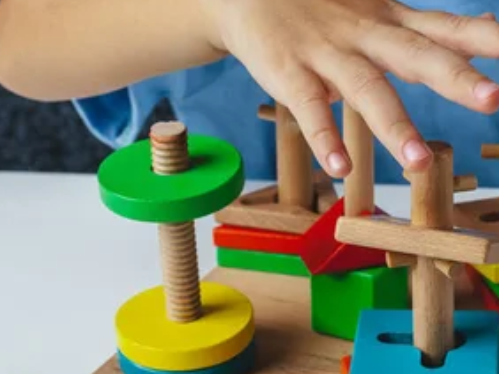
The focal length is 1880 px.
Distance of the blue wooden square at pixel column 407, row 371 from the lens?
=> 744 millimetres, roughly.
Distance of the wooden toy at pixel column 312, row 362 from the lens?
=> 804 millimetres, roughly.
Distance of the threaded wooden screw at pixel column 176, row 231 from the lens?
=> 779 millimetres, roughly.
